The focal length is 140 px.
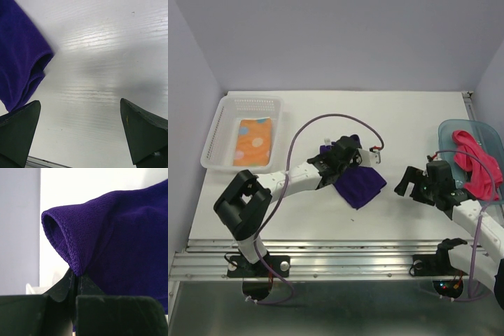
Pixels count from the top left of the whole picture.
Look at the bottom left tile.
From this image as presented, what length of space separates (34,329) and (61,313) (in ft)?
0.07

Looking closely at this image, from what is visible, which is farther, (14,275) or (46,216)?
(14,275)

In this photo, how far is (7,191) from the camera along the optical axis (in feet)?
1.34

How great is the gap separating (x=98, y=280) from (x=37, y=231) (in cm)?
45.8

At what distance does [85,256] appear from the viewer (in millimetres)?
111

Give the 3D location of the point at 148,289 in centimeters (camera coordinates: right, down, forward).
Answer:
(7.1, 4.2, 15.0)

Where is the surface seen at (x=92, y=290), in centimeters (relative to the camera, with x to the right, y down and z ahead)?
(0.5, 2.3, 8.1)

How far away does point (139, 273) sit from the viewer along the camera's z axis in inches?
5.87

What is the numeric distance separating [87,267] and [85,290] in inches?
1.70

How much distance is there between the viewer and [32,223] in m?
0.51

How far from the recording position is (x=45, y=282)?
603 mm

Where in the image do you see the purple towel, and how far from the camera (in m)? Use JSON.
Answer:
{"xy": [76, 252], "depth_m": 0.104}

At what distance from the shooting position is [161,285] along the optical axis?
14.8 centimetres

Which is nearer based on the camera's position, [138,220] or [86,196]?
[138,220]

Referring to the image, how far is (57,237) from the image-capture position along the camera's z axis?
13.4cm

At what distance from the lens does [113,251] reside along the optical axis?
0.464 feet

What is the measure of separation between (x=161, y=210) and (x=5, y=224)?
18.18 inches
